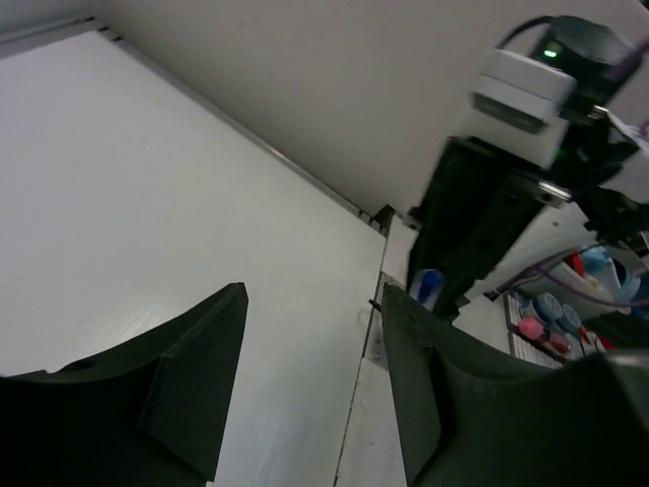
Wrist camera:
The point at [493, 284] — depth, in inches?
23 in, roughly.
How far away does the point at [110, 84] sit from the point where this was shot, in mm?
I'd say 672 mm.
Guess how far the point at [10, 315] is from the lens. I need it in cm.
About 41 cm.
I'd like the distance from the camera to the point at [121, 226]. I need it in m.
The depth is 0.53 m.
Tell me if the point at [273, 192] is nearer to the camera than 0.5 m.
No
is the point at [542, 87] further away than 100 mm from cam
Yes
